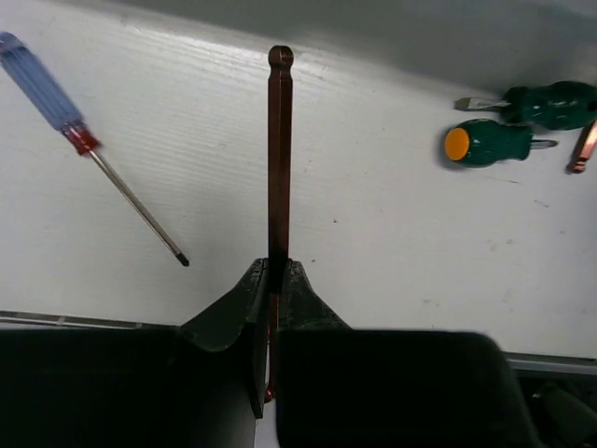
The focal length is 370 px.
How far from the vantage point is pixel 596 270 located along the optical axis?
1.101ft

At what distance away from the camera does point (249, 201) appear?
26.1 cm

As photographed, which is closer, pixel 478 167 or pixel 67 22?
pixel 67 22

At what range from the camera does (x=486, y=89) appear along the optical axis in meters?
0.265

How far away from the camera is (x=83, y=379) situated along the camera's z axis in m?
0.031

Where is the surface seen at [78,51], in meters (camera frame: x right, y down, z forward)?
(-0.126, -0.104, 0.215)

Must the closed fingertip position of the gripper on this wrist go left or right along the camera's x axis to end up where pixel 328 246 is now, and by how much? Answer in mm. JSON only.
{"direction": "right", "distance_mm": 34}

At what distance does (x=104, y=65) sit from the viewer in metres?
0.220

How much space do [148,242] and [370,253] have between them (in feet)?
0.547

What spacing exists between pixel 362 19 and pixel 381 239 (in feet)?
0.511

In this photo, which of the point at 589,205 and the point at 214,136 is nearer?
the point at 214,136

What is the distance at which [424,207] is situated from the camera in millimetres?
286

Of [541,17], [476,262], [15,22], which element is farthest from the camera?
[476,262]

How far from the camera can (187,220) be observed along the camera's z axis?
0.257 m

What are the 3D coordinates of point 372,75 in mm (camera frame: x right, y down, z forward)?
(55, -104, 249)

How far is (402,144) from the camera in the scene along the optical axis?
0.267 m

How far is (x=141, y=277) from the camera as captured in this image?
264 millimetres

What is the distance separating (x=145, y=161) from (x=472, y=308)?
0.294 metres

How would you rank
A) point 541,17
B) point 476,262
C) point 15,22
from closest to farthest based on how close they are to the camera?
point 15,22 < point 541,17 < point 476,262

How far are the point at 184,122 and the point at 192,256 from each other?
0.306 feet

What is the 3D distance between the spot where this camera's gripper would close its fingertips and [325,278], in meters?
0.146

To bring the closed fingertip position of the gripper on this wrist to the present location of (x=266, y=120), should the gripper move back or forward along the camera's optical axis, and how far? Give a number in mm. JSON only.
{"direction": "forward", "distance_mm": 97}

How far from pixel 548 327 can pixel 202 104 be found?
367mm

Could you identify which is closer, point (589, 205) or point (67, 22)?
point (67, 22)

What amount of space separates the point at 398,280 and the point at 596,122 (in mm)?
195

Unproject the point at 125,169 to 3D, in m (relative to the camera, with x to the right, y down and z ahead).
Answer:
(-0.109, -0.038, 0.240)

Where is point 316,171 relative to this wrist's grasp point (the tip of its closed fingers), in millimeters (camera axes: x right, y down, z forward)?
(23, -57, 113)
